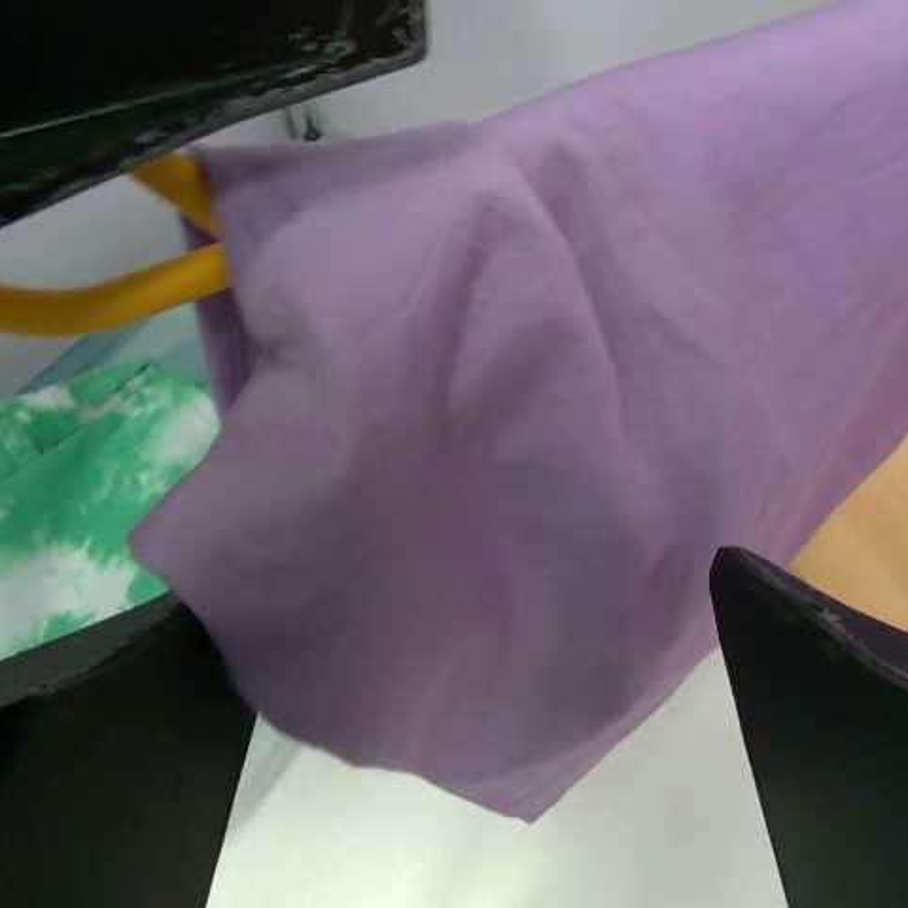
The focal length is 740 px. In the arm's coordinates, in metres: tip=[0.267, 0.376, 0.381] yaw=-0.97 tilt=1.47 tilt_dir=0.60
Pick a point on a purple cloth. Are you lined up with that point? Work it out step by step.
Purple cloth: pixel (598, 335)
Spot straight below the gripper: (492, 831)
Error right in the picture ≈ 0.018 m
Error up in the picture ≈ 0.026 m
Picture right, in the arm's axes = (cos(yaw), sin(yaw)) = (cos(-0.97), sin(-0.97)) = (0.565, -0.825)
Picture up, in the arm's axes = (-sin(yaw), cos(yaw)) = (0.825, 0.565)
Move = error right * picture right + error up * picture up = 0.018 * (0.565, -0.825) + 0.026 * (0.825, 0.565) = (0.032, 0.000) m
New position = tip + move = (0.267, 0.376) + (0.032, 0.000) = (0.299, 0.376) m
Length of the move = sqrt(0.032^2 + 0.000^2) = 0.032 m
Lined up (within 0.02 m)? 0.032 >= 0.02, so no
